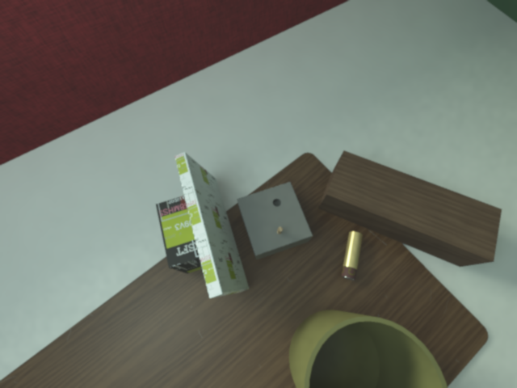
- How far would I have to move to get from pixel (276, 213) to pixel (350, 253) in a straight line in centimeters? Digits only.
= 9
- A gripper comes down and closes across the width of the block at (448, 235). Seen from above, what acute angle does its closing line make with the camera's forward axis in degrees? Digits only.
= 24
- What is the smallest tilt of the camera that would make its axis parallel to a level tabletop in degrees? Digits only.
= 69
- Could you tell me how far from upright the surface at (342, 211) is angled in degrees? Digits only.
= 0
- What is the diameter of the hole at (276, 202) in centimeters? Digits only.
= 1
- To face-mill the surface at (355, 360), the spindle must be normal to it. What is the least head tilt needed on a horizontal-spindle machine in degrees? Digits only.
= 90
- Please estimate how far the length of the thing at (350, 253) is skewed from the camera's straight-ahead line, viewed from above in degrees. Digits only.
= 19
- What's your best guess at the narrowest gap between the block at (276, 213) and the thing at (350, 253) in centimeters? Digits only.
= 4
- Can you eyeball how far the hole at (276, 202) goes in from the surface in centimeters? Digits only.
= 1
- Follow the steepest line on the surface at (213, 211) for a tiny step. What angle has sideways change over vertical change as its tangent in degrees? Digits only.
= 14
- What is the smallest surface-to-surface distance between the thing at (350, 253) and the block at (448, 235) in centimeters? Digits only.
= 1
